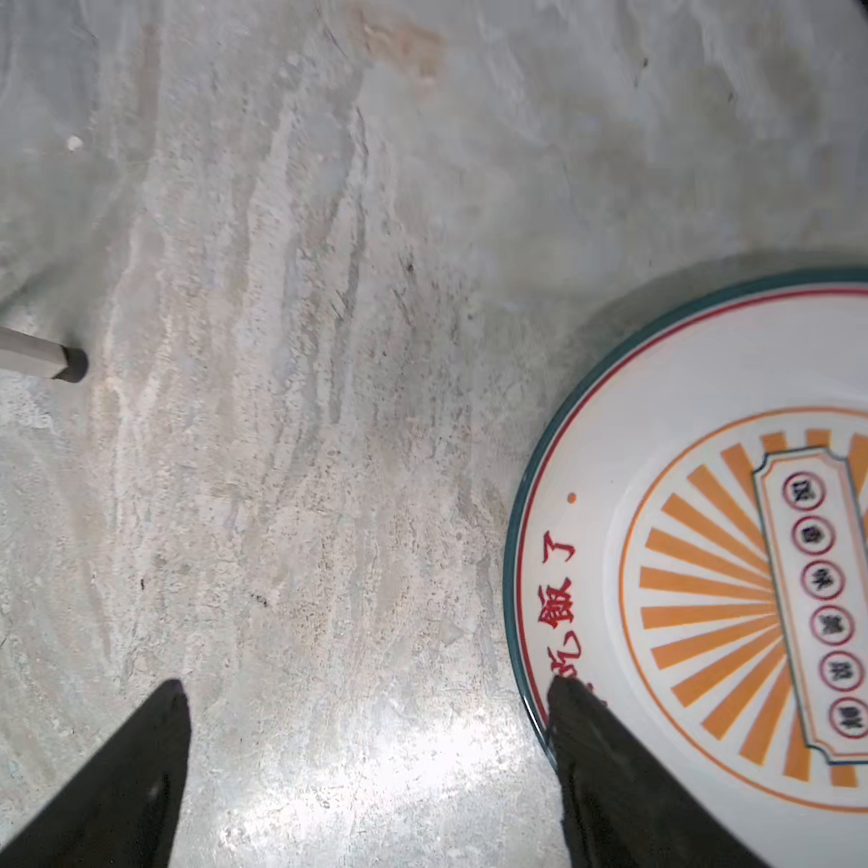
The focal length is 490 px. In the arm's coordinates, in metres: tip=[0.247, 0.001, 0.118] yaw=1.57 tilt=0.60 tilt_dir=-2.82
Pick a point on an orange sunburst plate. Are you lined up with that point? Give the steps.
Orange sunburst plate: at (817, 586)
Where the gripper would land, going straight down: (418, 585)
Error right in the picture ≈ 0.137 m
Error up in the picture ≈ 0.005 m
Picture right, in the arm's axes = (cos(yaw), sin(yaw)) = (cos(1.57), sin(1.57)) = (0.001, 1.000)
Picture up, in the arm's axes = (-sin(yaw), cos(yaw)) = (-1.000, 0.001)
Move = error right * picture right + error up * picture up = 0.137 * (0.001, 1.000) + 0.005 * (-1.000, 0.001) = (-0.005, 0.137) m
Goal = tip + move = (0.247, 0.001) + (-0.005, 0.137) = (0.242, 0.138) m
Length of the move = sqrt((-0.005)^2 + 0.137^2) = 0.137 m
Lined up (within 0.02 m)? 0.137 >= 0.02, so no
